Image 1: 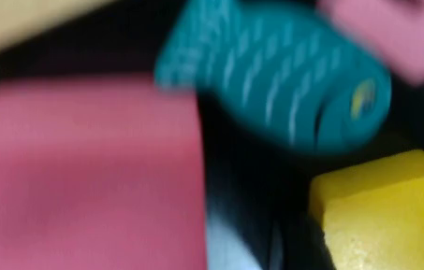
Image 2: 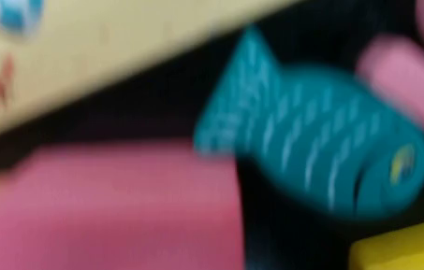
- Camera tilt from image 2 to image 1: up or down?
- Down.
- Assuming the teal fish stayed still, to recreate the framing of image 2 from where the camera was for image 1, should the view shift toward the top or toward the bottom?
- Toward the top.
